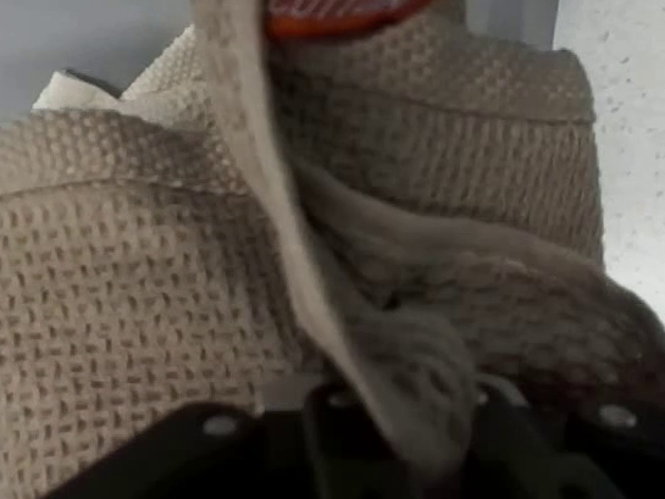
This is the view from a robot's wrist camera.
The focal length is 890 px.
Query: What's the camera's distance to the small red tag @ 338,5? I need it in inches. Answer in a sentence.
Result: The depth of the small red tag @ 338,5 is 6.2 inches.
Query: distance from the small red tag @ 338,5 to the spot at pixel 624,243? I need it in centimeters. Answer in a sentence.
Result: The 3D distance between the small red tag @ 338,5 and the spot at pixel 624,243 comes to 32.6 centimeters.
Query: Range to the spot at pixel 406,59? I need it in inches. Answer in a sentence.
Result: The camera is separated from the spot at pixel 406,59 by 6.5 inches.
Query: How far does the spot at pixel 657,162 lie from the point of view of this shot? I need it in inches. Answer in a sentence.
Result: Looking through the camera, the spot at pixel 657,162 is about 16.6 inches away.
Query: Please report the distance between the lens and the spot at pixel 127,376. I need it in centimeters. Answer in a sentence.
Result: From the viewpoint of this photo, the spot at pixel 127,376 is 15.1 centimeters away.
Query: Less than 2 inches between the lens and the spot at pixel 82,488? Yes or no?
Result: No
